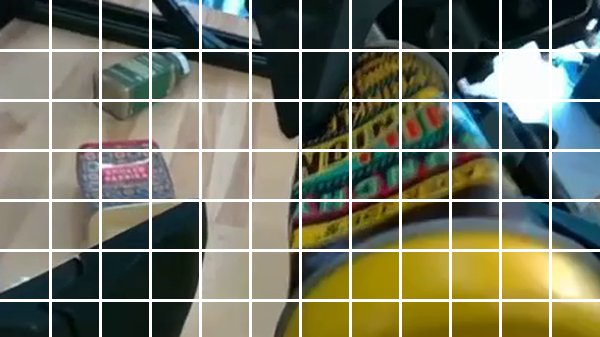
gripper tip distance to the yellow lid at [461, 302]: 6.0 centimetres
